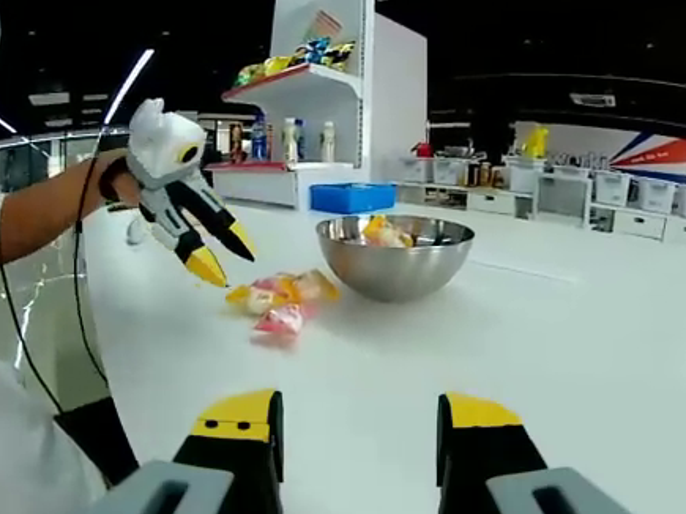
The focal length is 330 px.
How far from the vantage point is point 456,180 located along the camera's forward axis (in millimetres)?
2609

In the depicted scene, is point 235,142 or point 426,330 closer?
point 426,330

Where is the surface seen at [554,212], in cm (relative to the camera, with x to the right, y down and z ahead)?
(151.5, -30.5, 203.1)

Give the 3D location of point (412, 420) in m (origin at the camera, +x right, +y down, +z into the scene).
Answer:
(0.047, 0.117, 0.213)

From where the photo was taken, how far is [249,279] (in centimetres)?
49.4

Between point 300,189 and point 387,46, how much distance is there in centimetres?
263.3

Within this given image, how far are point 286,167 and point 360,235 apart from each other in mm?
725

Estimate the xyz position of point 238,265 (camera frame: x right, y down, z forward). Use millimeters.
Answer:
(-180, 17, 558)

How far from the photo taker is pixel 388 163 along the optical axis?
3.17 m

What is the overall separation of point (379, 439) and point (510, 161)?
2.45m

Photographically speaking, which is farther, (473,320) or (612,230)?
(612,230)

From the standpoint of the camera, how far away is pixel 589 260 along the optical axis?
1.832ft

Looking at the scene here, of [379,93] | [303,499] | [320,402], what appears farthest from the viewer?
[379,93]

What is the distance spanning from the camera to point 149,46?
129.19 inches

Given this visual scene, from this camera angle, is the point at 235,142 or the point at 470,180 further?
the point at 470,180

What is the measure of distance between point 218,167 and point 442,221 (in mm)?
1334

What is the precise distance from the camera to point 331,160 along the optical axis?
1.34 metres

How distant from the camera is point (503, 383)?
24.1 centimetres

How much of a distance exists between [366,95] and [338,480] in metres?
1.38

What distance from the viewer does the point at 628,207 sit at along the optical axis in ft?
5.36

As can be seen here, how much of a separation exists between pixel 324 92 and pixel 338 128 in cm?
17.3

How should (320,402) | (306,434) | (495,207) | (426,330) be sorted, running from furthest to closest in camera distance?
1. (495,207)
2. (426,330)
3. (320,402)
4. (306,434)

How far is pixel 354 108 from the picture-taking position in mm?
1286
